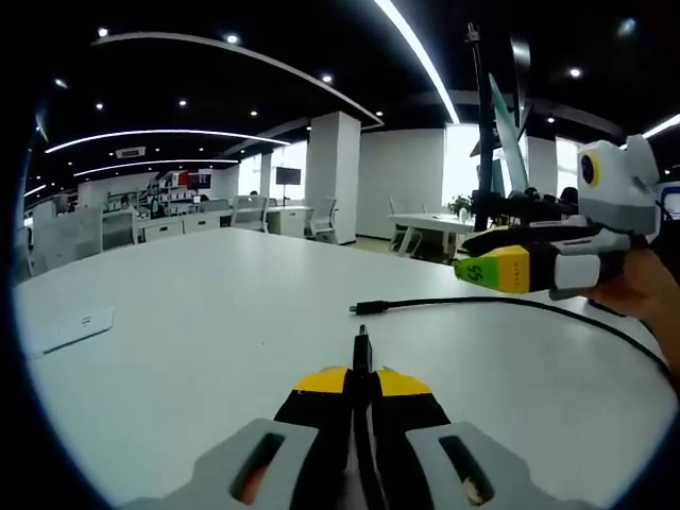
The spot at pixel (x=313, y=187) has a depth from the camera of 410.4 centimetres.
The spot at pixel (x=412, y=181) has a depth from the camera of 444.1 centimetres.
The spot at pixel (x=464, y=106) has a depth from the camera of 298.9 centimetres.
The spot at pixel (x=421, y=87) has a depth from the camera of 271.4 centimetres.
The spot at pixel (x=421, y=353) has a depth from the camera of 15.1 centimetres.
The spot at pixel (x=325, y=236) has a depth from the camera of 366.2 centimetres.
